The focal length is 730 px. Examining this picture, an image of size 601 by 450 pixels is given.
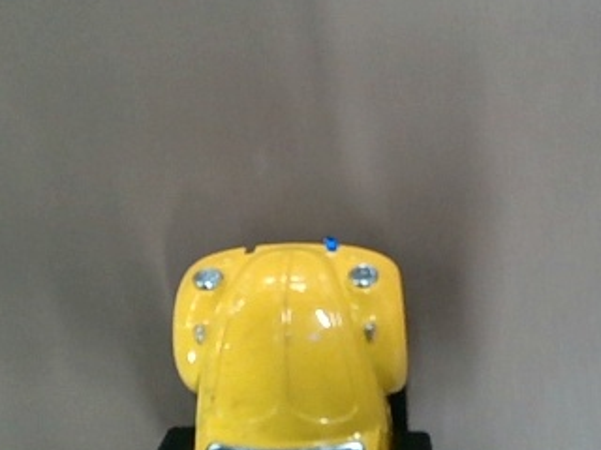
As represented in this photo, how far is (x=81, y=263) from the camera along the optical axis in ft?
0.525

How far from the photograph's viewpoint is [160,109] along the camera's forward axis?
0.151 meters

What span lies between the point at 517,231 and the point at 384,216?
2.8 cm

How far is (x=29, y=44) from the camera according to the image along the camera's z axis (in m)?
0.152

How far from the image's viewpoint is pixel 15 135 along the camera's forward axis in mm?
156

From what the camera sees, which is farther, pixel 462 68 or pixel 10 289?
pixel 10 289

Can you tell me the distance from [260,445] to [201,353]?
21mm

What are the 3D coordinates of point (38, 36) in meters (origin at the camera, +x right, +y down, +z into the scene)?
(-0.053, -0.039, 0.151)

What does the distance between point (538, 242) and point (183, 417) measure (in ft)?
0.283

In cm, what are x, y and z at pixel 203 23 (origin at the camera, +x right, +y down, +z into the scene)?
(-1.9, -4.1, 14.7)

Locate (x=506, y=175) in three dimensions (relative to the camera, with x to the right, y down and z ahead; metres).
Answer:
(0.042, -0.010, 0.145)

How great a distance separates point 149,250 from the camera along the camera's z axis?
6.19 inches

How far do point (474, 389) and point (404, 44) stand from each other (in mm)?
74

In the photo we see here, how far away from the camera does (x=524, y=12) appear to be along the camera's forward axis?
0.138m

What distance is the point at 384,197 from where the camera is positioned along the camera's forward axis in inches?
5.86

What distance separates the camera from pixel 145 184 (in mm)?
155

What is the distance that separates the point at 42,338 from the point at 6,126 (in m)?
0.047

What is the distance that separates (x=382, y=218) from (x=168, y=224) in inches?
1.77

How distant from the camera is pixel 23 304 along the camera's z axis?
0.164m
